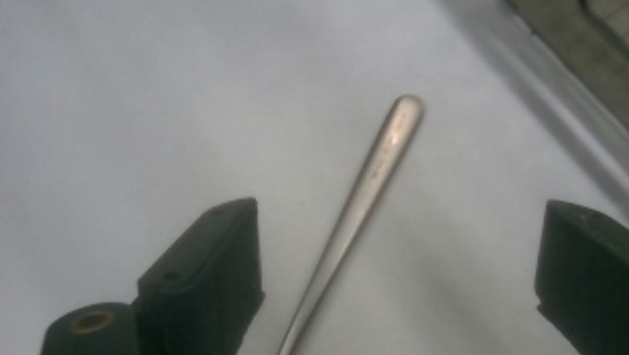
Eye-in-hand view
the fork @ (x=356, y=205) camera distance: 17cm
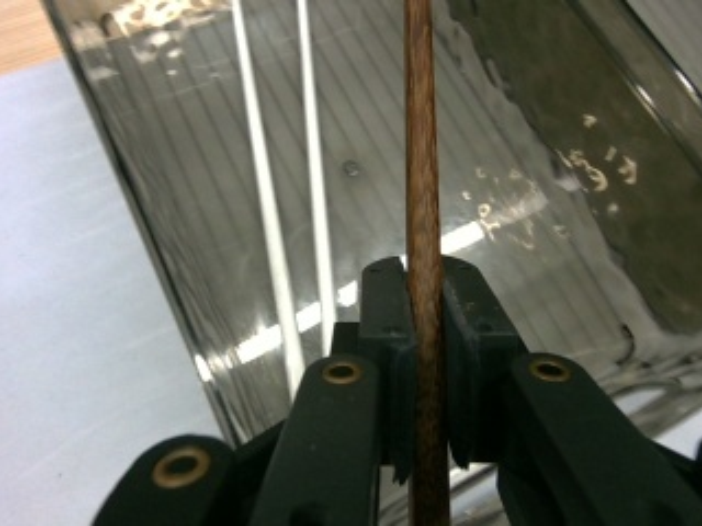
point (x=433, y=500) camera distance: 8cm
